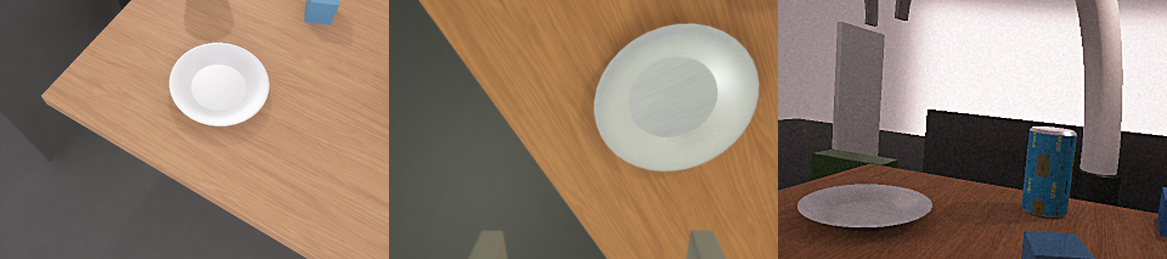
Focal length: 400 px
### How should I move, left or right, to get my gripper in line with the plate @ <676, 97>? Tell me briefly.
Right, that's it.

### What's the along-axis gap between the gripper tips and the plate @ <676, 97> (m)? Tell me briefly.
Close to 0.255 m.

